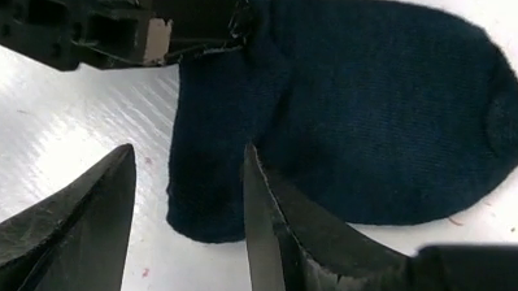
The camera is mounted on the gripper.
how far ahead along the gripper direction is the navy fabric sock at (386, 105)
1.4 in.
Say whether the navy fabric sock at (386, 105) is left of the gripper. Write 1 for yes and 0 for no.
0
